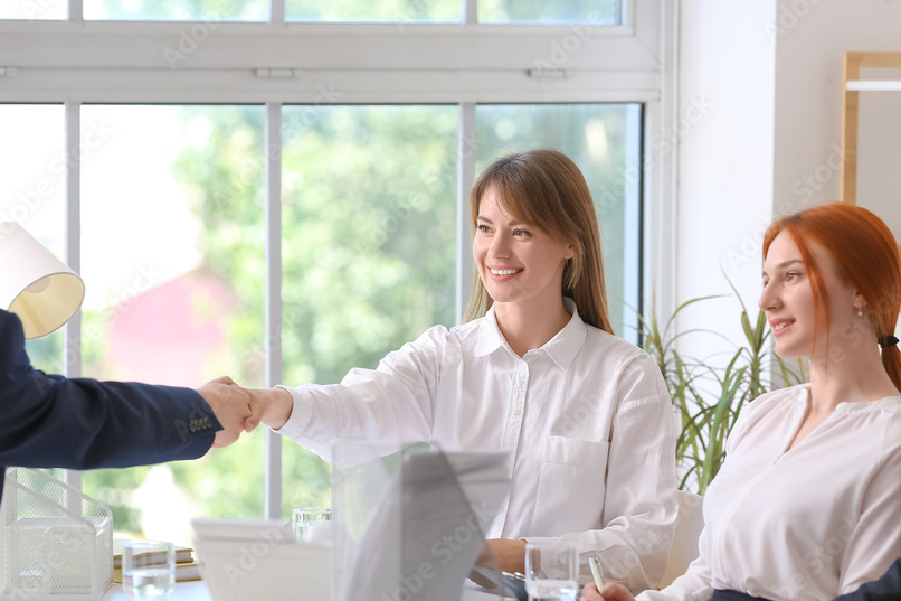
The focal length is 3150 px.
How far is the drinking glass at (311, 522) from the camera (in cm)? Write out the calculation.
Opposite edges: (292, 524), (331, 524)
Actual span ≈ 5.7 cm
Span in the image = 331 - 292 = 39 px
Distance = focal length × actual span / span in the image = 3150 × 5.7 / 39 = 460.4 cm
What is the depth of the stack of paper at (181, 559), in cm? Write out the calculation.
Opposite edges: (113, 561), (196, 563)
Actual span ≈ 12.7 cm
Span in the image = √((196 - 113)² + (563 - 561)²) = 83 px
Distance = focal length × actual span / span in the image = 3150 × 12.7 / 83 = 482.0 cm
